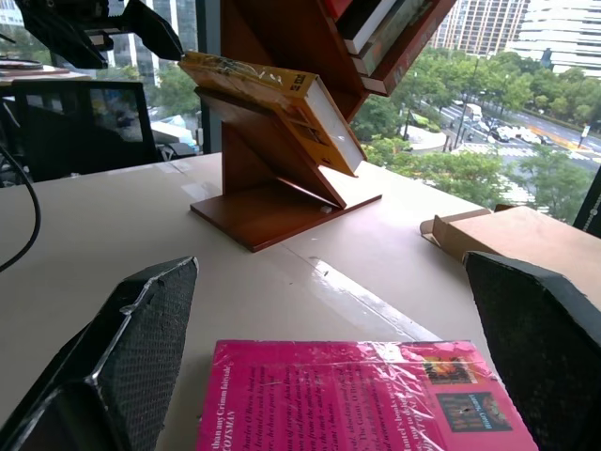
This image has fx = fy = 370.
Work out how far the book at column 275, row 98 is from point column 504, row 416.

around 33.9 cm

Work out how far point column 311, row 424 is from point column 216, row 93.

around 39.5 cm

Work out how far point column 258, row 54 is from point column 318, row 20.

around 14.7 cm

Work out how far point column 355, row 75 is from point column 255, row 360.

around 37.8 cm

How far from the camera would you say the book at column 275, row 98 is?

around 38.8 cm

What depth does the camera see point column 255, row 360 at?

around 28.0 cm

